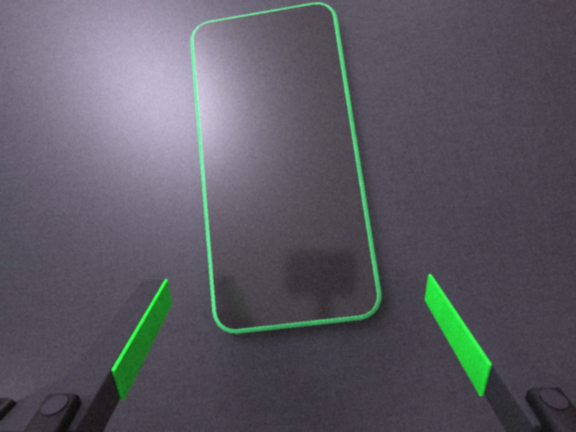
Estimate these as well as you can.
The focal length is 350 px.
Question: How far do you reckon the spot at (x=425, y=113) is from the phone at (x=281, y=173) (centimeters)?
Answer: 7.7 centimetres

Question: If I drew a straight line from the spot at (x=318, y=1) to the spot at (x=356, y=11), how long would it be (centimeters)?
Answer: 2.1 centimetres

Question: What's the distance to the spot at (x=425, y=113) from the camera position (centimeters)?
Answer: 17.2 centimetres

